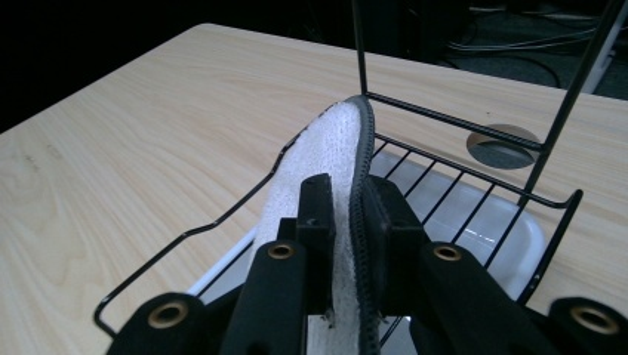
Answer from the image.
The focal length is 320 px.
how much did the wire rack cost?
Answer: can't tell from the photo
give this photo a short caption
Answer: gripper holding a white cloth item over a rack
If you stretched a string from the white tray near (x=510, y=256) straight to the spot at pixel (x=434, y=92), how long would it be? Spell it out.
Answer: Seventeen centimetres
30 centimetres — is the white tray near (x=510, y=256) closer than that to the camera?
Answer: Yes
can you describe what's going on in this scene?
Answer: a black gripper is holding a white, fuzzy fabric item with a dark grey edge. behind it there's a black wire rack with a white tray under it, all on a light wood-grain table. the background is mostly dark, with some cables visible at the top right.
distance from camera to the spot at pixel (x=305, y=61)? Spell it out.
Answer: Thirty-eight centimetres
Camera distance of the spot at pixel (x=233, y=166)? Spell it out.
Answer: Twenty-eight centimetres
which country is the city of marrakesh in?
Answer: morocco
